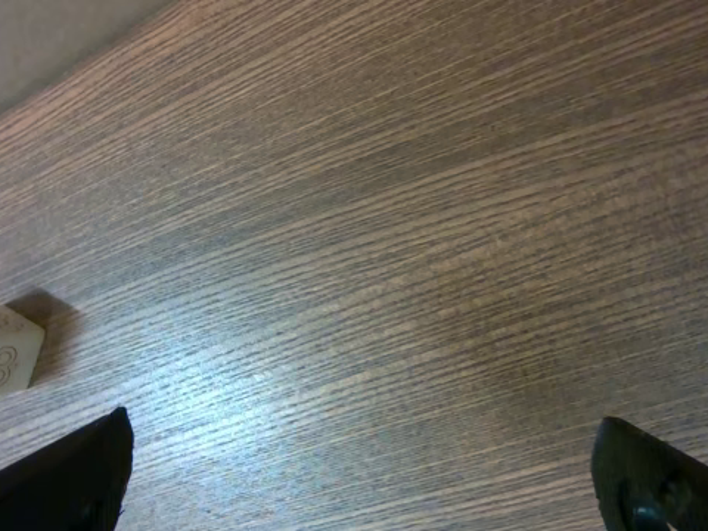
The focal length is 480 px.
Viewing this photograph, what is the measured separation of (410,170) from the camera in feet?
0.540

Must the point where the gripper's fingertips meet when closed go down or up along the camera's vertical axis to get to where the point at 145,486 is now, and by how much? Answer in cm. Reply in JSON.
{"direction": "down", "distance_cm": 5.2}

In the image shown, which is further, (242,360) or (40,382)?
(40,382)

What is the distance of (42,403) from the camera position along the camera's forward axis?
205mm

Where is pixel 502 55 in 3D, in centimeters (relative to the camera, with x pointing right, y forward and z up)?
(5.0, 15.8, 7.0)

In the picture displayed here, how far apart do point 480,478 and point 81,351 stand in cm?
16.4

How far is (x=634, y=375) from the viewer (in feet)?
0.466

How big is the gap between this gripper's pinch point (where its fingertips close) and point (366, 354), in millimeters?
71

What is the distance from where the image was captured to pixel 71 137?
207mm

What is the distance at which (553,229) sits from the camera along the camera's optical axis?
0.151 m

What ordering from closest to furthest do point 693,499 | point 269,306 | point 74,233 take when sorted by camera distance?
point 693,499 → point 269,306 → point 74,233

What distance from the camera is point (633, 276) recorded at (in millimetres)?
144

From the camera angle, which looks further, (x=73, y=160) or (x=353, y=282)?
(x=73, y=160)

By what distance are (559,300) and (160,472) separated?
0.161m

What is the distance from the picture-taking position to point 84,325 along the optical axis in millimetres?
200

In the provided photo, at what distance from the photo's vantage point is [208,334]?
18.4 centimetres

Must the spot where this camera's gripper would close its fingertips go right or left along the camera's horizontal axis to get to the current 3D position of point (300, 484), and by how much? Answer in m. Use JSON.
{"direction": "left", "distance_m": 0.021}

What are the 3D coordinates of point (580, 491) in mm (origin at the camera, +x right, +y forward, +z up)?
(69, 144, -69)

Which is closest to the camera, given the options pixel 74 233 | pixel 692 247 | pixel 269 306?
pixel 692 247

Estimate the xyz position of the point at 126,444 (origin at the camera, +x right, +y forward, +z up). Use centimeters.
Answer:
(-4.5, 9.4, -3.5)

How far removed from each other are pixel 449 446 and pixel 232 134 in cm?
13.8

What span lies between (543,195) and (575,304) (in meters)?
0.036

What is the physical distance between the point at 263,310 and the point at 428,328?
61mm

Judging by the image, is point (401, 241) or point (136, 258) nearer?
point (401, 241)

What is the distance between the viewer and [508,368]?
153 millimetres

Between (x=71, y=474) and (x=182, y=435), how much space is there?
0.115m

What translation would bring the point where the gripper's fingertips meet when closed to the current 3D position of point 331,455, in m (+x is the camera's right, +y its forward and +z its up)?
(-0.010, 0.073, -0.032)
